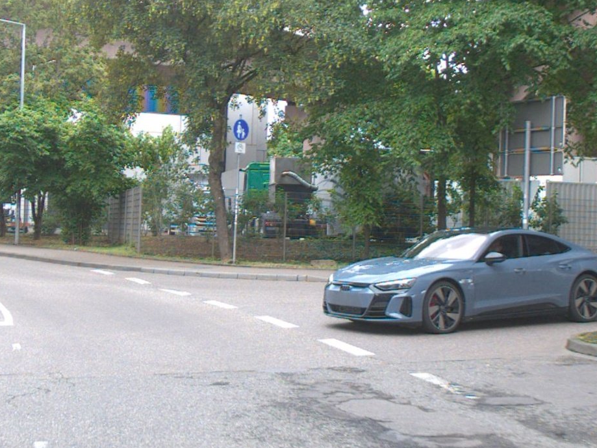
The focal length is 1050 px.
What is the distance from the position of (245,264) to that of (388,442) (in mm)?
22779

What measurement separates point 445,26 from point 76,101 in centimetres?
2030

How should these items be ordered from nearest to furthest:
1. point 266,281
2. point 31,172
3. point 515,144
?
point 266,281
point 515,144
point 31,172

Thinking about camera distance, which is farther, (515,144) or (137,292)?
(515,144)

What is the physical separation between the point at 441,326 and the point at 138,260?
61.5ft

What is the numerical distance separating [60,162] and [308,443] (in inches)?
1329

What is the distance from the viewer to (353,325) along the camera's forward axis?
50.6ft

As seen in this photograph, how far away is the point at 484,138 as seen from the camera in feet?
101

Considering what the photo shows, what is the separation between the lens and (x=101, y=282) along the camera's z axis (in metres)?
24.1

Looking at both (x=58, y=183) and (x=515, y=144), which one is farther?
(x=58, y=183)

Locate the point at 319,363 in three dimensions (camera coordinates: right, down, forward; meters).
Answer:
(0.23, 1.46, 11.56)

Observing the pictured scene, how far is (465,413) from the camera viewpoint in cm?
859

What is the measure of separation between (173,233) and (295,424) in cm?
2755

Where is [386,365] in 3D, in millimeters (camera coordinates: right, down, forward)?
(935, 1444, 11362)

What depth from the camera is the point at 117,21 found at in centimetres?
3003

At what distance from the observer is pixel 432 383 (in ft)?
33.0

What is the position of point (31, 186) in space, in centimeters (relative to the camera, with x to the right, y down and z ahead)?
(-1007, -135, 3906)

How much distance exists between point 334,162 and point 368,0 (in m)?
4.45

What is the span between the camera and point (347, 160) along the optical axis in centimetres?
3123

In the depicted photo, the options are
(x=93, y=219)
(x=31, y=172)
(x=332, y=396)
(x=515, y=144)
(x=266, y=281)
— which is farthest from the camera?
(x=93, y=219)

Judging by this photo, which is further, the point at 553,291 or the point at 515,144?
the point at 515,144

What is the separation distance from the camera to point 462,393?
953 cm

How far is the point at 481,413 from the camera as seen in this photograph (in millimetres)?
8505
